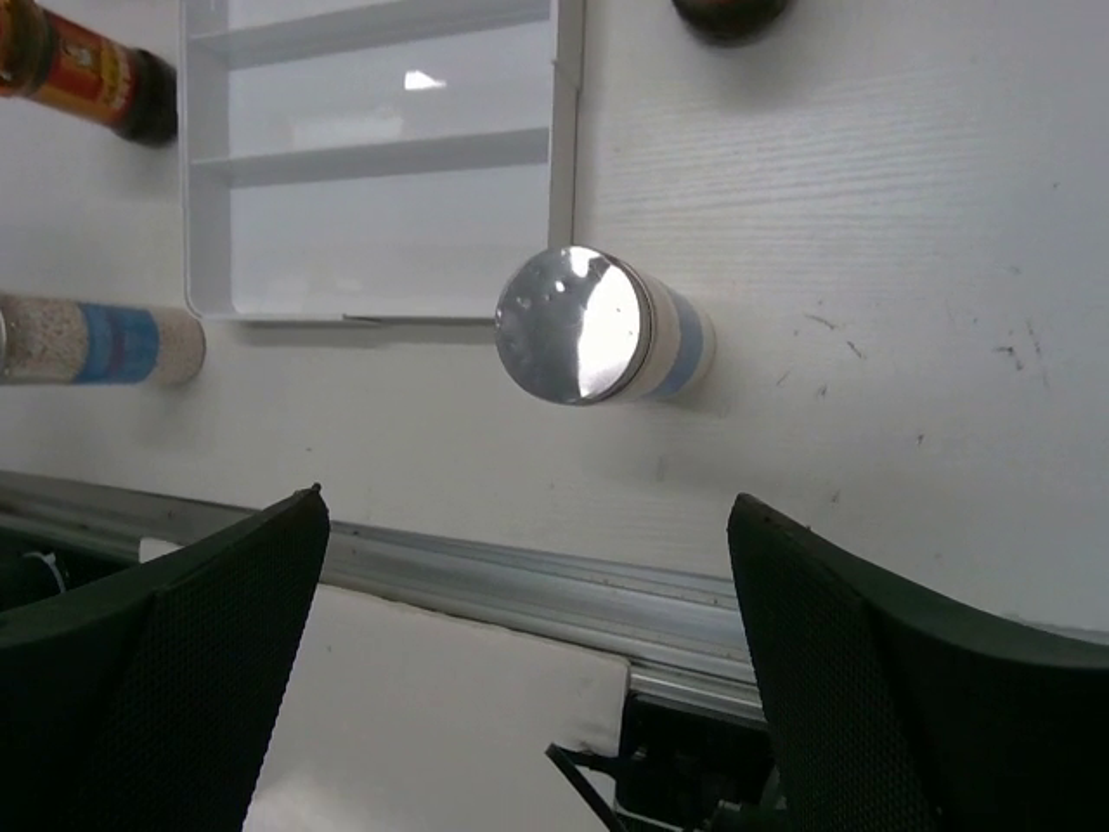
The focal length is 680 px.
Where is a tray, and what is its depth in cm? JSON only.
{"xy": [378, 148], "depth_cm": 42.2}
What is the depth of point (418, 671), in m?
0.451
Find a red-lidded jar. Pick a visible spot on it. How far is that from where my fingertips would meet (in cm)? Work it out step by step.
Where the fingertips would meet: pixel (526, 502), depth ≈ 14.9 cm
Red-lidded jar: pixel (59, 65), depth ≈ 42.5 cm
Ahead = object depth − fingertip depth = 42.5 − 14.9 = 27.6 cm
Right of the fingertips ≈ -30.7 cm
Down from the fingertips ≈ -24.5 cm
Straight-line distance = √(ahead² + right² + down²) = √(27.6² + (-30.7)² + (-24.5)²) = 48.0 cm
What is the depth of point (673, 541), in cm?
38.6
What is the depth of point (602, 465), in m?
0.399
